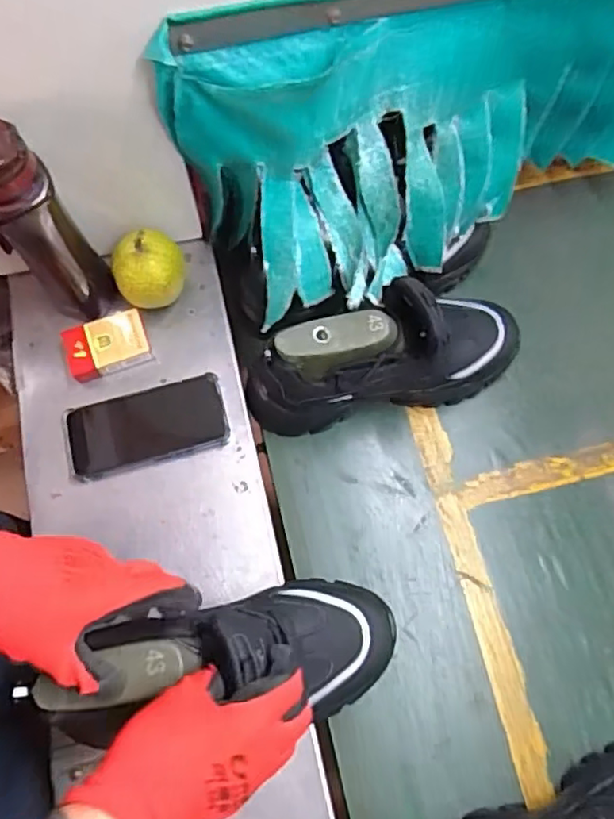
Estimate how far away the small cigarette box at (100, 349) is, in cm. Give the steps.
Edge pixels: (65, 359), (145, 331)
Actual size parallel to the image plane ≈ 9.3 cm
Size in the image = √((145 − 65)² + (359 − 331)²) = 85 px
Focal length ≈ 620 px
Distance from the camera = focal length × actual size ÷ size in the image = 620 × 9.3 ÷ 85 = 67.8 cm
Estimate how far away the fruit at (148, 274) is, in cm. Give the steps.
Edge pixels: (148, 228), (148, 310)
Actual size parallel to the image plane ≈ 8.9 cm
Size in the image = 310 − 228 = 82 px
Distance from the camera = focal length × actual size ÷ size in the image = 620 × 8.9 ÷ 82 = 67.3 cm
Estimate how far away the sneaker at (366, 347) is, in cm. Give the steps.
Edge pixels: (245, 381), (518, 325)
Actual size parallel to the image plane ≈ 29.5 cm
Size in the image = √((518 − 245)² + (381 − 325)²) = 279 px
Distance from the camera = focal length × actual size ÷ size in the image = 620 × 29.5 ÷ 279 = 65.6 cm
